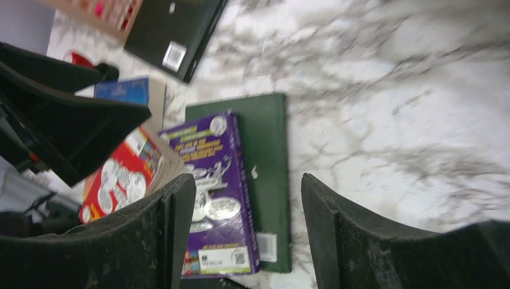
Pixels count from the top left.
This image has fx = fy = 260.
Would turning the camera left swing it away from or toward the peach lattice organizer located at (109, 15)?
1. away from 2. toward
2.
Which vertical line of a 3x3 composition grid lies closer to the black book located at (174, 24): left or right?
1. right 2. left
2.
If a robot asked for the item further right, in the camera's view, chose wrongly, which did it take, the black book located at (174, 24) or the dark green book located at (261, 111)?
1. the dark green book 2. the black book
2.
